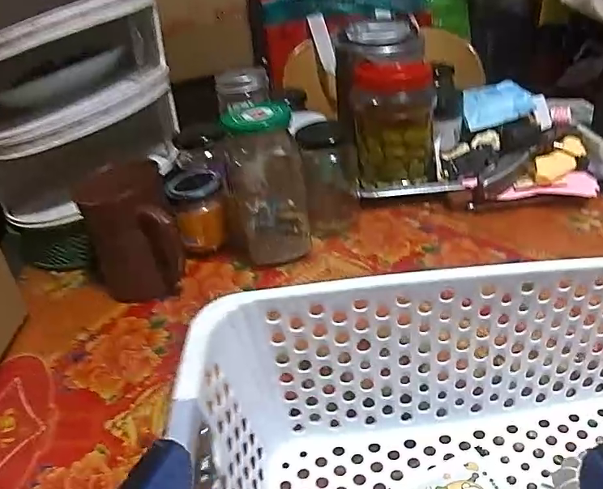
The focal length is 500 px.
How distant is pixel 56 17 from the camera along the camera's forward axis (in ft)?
1.265

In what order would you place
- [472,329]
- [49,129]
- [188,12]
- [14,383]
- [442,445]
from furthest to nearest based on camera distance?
[188,12] → [49,129] → [14,383] → [442,445] → [472,329]

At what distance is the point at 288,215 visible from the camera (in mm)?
455

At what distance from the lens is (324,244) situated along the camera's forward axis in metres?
0.501

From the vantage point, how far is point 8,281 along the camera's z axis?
44.2 cm

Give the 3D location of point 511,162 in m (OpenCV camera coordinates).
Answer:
(0.231, -0.098, 0.524)

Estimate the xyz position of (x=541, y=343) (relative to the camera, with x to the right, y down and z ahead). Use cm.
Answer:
(13.9, 5.6, 26.2)

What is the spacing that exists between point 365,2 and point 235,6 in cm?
24.7

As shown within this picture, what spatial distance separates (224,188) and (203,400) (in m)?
0.295

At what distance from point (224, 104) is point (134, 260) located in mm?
193

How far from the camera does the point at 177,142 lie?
51.4 cm

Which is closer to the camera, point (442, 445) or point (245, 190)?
point (442, 445)

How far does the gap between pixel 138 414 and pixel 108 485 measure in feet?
0.208

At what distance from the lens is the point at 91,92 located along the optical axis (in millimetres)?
471

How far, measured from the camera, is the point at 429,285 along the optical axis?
246 mm

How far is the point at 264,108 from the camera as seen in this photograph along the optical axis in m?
0.431

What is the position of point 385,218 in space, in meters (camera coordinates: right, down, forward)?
(0.089, -0.029, 0.530)

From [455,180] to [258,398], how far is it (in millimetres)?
363

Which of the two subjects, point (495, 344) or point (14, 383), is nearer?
point (495, 344)

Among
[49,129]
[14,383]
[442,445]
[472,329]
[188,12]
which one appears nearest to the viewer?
[472,329]

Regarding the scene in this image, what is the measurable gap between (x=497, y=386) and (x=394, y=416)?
0.219 feet

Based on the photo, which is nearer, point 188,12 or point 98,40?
point 98,40

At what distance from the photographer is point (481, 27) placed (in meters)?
0.975
